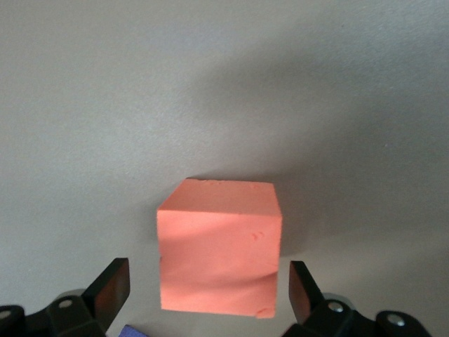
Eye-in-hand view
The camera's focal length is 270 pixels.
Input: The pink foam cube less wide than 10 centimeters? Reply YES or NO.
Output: YES
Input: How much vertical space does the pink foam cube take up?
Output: roughly 6 centimeters
